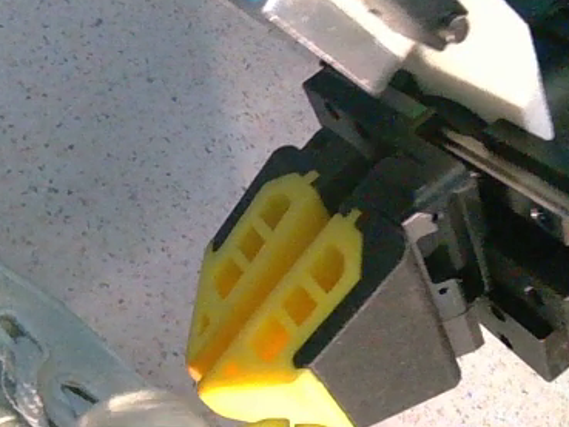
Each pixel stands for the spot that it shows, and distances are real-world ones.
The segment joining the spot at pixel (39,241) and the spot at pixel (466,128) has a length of two hundred one millimetres.
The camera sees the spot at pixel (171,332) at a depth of two hundred eighty-five millimetres.
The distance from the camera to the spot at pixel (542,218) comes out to one hundred twenty-nine millimetres.
